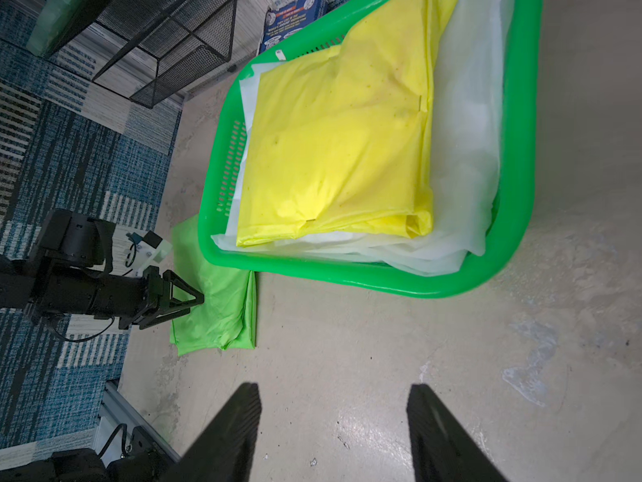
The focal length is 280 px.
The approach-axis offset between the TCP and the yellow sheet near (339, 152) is 0.181m.
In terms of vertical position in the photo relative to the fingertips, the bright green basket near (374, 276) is further up.
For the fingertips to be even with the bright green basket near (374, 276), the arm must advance 0.116m.
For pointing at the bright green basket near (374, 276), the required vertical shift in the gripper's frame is down.
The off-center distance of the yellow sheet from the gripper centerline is 0.003m to the right.
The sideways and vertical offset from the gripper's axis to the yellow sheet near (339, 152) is 0.003m to the right and 0.048m up.
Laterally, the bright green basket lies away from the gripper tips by 0.030m to the right.
